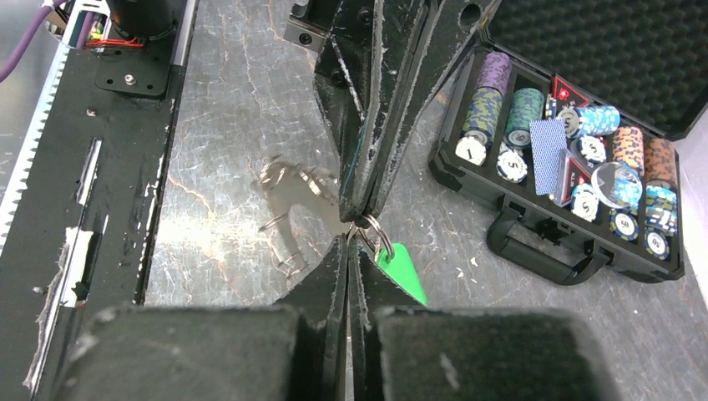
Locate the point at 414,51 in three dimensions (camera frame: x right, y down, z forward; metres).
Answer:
(0.021, -0.051, 0.122)

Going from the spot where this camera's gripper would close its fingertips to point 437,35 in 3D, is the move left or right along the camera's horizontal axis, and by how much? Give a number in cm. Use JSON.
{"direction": "right", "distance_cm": 3.1}

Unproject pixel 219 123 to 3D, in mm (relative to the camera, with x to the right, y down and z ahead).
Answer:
(-151, -90, 412)

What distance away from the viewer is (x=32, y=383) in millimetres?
292

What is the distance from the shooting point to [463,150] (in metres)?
0.420

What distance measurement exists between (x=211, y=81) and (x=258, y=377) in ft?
1.500

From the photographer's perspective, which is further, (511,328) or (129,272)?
(129,272)

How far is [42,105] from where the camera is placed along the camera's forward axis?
0.369 metres

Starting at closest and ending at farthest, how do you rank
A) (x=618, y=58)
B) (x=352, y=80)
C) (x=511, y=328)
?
(x=511, y=328)
(x=352, y=80)
(x=618, y=58)

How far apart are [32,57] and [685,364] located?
0.844 meters

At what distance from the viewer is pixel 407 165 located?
453mm

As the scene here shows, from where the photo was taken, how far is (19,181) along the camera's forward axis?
1.117 feet

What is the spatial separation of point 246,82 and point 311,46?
0.298 meters

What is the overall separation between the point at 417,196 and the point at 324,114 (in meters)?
0.297

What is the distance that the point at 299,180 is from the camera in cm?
41.1

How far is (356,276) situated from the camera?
0.099 metres

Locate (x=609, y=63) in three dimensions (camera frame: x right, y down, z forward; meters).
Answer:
(0.364, -0.195, 0.506)

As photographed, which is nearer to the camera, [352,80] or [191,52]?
[352,80]

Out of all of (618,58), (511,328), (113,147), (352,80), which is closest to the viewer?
(511,328)

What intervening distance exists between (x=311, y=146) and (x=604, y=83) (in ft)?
1.405

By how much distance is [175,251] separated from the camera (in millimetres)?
355

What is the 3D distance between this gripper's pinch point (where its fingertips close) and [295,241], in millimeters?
245

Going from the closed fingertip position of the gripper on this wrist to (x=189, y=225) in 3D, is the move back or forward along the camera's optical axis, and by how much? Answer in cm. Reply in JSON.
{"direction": "forward", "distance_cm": 21.6}

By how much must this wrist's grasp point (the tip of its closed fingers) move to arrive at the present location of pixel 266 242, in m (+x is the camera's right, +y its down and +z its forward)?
(-0.088, 0.026, 0.229)

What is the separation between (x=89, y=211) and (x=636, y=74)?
2.304ft

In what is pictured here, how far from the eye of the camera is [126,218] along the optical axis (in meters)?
0.353

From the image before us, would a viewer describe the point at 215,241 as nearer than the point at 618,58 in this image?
Yes
